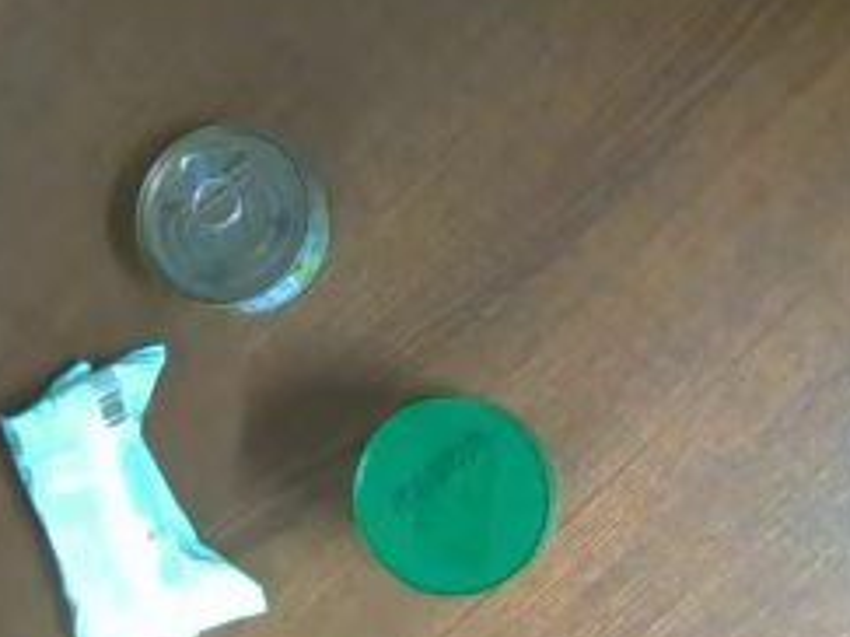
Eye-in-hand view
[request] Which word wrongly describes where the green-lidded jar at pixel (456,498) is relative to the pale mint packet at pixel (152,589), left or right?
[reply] left
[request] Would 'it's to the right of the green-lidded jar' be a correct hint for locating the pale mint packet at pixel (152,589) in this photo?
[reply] no
